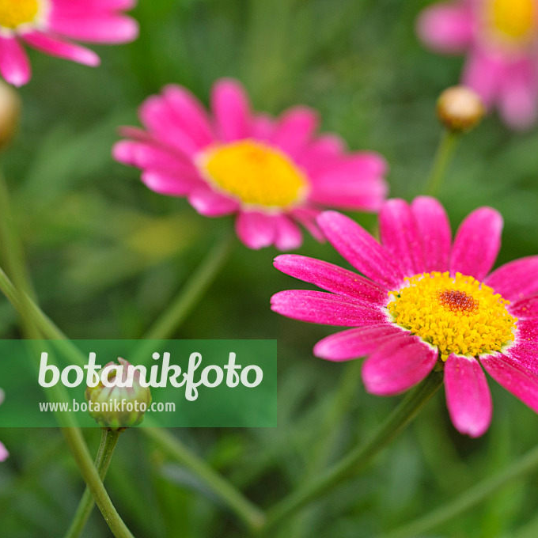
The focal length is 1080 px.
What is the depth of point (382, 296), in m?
0.122
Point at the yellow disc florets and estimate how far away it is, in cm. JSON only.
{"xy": [454, 312], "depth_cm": 11.7}
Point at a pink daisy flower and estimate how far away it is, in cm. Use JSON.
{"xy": [456, 313], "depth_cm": 11.7}
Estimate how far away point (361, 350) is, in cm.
10.7
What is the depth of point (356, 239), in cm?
12.2
